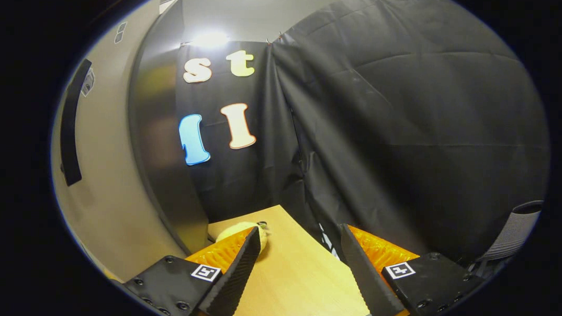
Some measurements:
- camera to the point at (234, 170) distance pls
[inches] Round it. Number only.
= 38
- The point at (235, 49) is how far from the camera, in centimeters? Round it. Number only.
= 97
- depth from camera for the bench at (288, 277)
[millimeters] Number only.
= 374
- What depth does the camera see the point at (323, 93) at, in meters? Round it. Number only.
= 0.76
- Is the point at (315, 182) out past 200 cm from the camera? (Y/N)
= N
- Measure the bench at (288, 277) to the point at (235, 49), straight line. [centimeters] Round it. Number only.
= 149
